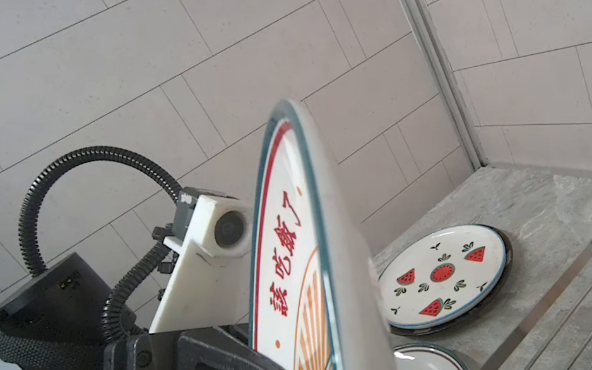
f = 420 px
Q: what's the gap in depth from pixel column 189, row 292 to pixel column 249, row 65
Tell me briefly.
A: Roughly 0.512 meters.
Q: How far does pixel column 368, row 205 lie from the point of view of this shot? Tell me briefly.
A: About 0.861 meters from the camera.
Q: Along the viewing direction, how far away is pixel column 335, row 364? Tell me briefly.
A: Maybe 0.065 meters.
Q: Give an estimate of the distance between pixel column 537, row 108 and pixel column 249, row 65. Tell me briefly.
A: The distance is about 0.515 meters.
Q: What depth would a depth sensor at the camera report for pixel column 72, row 145? Tell me briefly.
A: Its depth is about 0.728 meters.
Q: Need depth of pixel column 537, row 108 from the camera. Tell me briefly.
A: I'd say 0.690 meters.
Q: Give the depth of pixel column 514, row 4 relative to the camera. Tell me briefly.
A: It's about 0.629 meters away.
